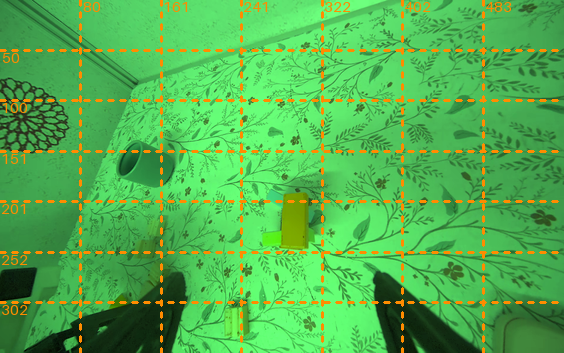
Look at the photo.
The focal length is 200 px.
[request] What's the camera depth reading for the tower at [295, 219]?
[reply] The camera is 222 mm from the tower at [295, 219].
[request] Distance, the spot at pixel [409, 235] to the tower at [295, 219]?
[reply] About 130 mm apart.
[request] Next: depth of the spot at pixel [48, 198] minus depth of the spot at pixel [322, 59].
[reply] I'd say 180 mm.
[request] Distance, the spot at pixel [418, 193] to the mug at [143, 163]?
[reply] It's about 448 mm.
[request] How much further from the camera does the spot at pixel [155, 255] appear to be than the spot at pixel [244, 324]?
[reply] About 116 mm further away.
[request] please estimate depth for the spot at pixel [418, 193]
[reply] Approximately 232 mm.
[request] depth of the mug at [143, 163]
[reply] The depth is 373 mm.
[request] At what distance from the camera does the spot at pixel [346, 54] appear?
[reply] Estimated at 340 mm.
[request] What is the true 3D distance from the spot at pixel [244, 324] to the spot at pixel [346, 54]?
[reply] Looks like 417 mm.
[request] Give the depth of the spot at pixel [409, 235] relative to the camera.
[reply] It's about 223 mm away.
